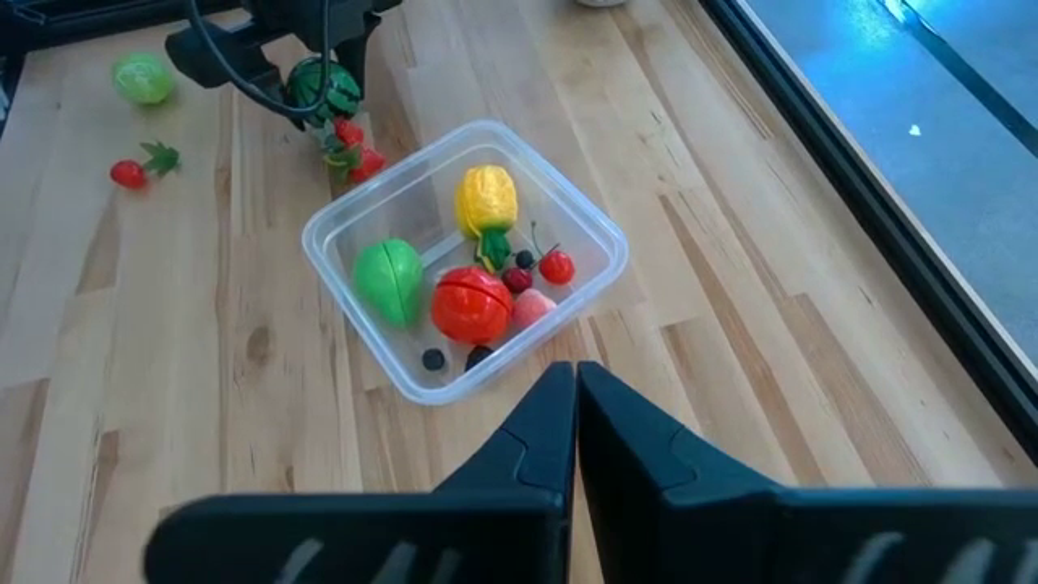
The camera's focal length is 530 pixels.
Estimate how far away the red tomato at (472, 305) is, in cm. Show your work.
Physical span ~ 5.6 cm
Endpoints: (431, 297), (512, 313)
Span in the image = sqrt((512 - 431)**2 + (313 - 297)**2) = 83 px
Distance = focal length * physical span / span in the image = 530 * 5.6 / 83 = 35.8 cm
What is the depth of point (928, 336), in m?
0.371
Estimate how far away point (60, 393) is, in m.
0.381
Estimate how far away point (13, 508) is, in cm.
34.4
